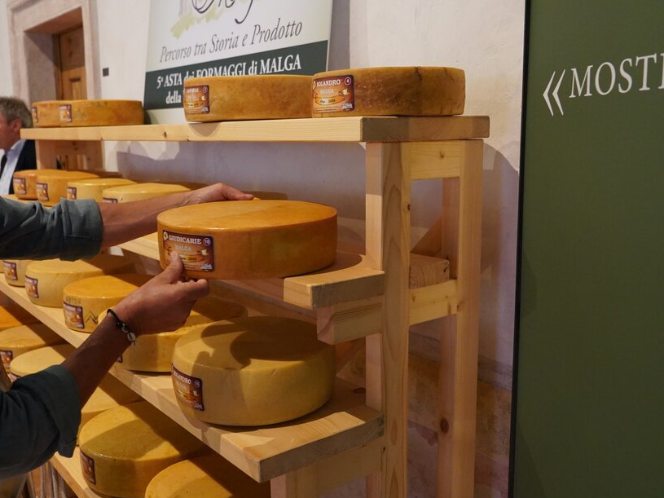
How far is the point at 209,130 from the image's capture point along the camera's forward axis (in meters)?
1.40

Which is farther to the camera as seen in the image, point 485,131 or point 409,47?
point 409,47

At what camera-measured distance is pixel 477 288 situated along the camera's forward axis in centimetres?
139

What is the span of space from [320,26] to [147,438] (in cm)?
116

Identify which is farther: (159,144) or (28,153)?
(28,153)

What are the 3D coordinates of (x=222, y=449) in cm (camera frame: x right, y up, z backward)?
(-20, -36, -119)

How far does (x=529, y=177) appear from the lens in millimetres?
1286

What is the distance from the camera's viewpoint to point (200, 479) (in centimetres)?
155

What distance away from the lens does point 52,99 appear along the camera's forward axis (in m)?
3.98

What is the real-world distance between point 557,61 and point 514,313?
1.68 feet

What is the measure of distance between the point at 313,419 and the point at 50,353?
137 cm

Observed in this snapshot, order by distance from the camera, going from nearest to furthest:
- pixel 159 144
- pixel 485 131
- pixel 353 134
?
pixel 353 134
pixel 485 131
pixel 159 144

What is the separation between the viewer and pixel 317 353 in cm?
127

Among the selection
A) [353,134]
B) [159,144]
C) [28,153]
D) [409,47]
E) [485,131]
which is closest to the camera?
[353,134]

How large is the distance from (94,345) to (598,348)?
91 centimetres

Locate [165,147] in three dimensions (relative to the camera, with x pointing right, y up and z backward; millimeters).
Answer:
(-615, 376, -2438)

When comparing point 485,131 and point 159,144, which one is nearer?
point 485,131

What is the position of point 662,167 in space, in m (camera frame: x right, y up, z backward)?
(0.53, 0.13, -1.10)

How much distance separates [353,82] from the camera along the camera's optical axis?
1.14m

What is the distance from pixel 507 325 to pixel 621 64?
581mm

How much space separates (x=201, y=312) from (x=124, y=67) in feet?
4.74

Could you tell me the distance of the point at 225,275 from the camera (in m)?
1.13

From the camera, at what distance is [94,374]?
45.3 inches
